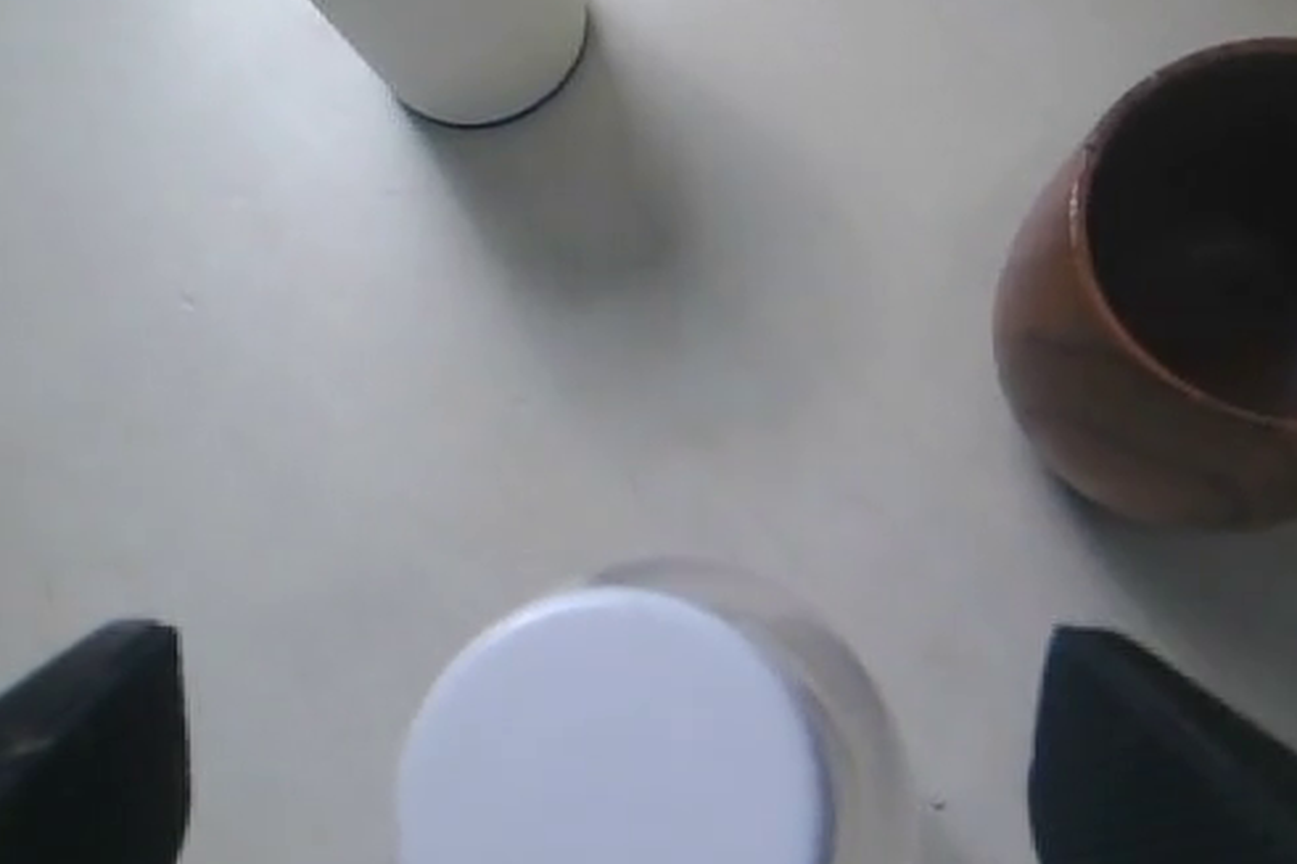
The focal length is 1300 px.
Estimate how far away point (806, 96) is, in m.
0.304
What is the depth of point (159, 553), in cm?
29.2
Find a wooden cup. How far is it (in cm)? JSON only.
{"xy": [1237, 305], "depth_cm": 26.0}
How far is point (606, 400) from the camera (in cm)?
28.8
